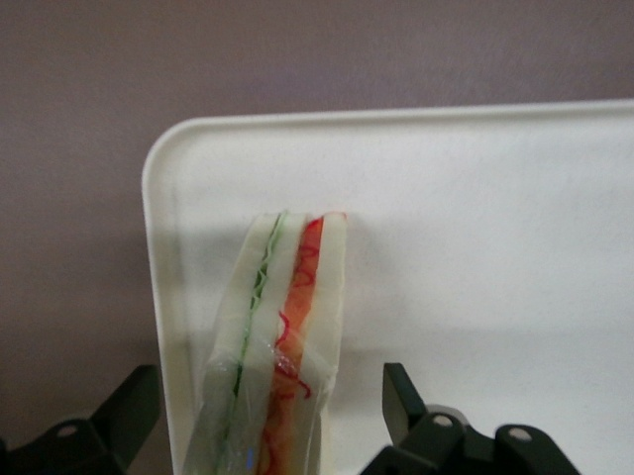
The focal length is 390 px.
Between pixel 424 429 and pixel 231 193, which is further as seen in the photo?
pixel 231 193

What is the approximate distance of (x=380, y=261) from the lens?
19.8 cm

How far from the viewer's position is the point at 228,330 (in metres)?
0.146

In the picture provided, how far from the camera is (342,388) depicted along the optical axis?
212mm

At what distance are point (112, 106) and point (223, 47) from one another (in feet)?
0.219

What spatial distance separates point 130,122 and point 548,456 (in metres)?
0.220

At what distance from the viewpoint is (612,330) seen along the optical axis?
0.632 ft

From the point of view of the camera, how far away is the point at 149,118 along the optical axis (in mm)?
199

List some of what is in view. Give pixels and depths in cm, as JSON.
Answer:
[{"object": "sandwich", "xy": [281, 347], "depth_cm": 13.8}]

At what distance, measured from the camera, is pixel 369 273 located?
7.85 inches

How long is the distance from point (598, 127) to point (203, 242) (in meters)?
0.201

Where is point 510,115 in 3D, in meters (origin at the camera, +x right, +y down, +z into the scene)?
(0.090, -0.060, 0.180)

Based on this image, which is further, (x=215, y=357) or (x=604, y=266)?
(x=604, y=266)

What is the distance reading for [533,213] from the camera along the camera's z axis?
0.187 metres

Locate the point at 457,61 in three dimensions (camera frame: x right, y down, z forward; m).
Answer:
(0.065, -0.085, 0.180)

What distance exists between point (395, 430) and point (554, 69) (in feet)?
0.565

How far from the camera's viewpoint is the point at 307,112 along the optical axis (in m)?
0.190

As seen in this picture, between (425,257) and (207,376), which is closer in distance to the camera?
(207,376)
